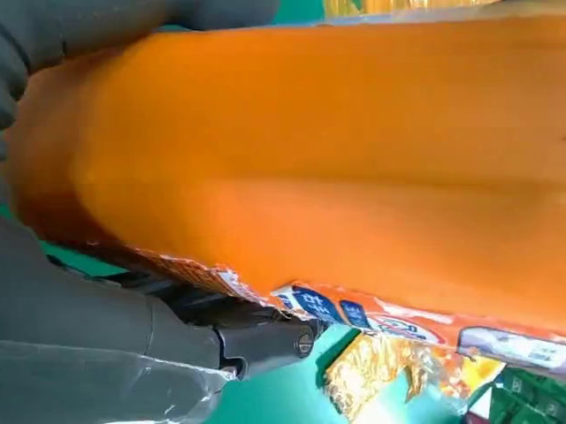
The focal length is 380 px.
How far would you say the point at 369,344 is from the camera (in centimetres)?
41.8

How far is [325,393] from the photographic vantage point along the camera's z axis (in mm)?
407

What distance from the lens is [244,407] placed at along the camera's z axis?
335 millimetres

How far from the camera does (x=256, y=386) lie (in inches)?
13.19

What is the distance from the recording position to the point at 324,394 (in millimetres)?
406

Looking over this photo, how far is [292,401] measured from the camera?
1.233 feet

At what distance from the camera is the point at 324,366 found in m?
0.389
